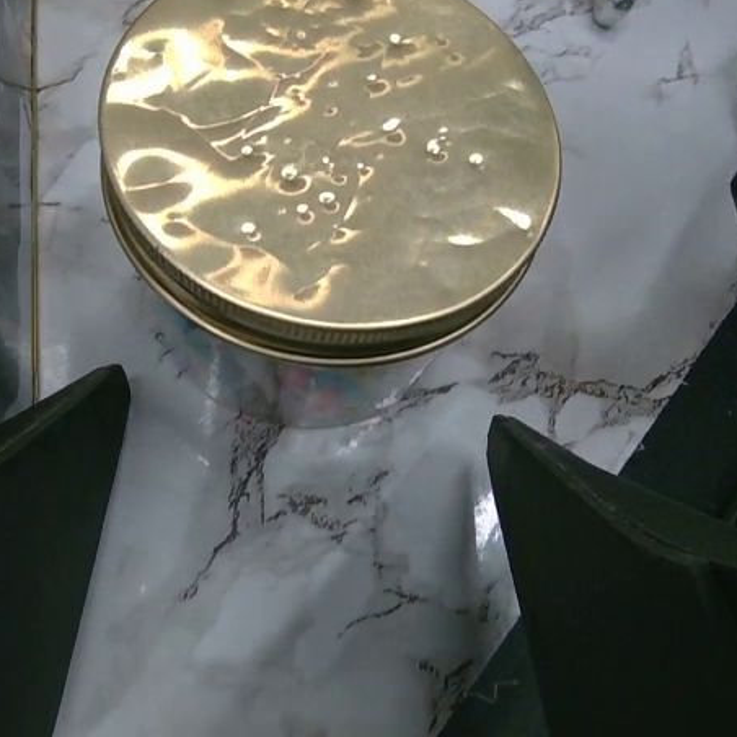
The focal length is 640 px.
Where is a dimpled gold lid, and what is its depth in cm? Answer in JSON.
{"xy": [328, 141], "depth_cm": 10.9}
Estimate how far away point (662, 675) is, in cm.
7.1
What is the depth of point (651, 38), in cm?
23.3
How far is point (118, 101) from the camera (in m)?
0.106
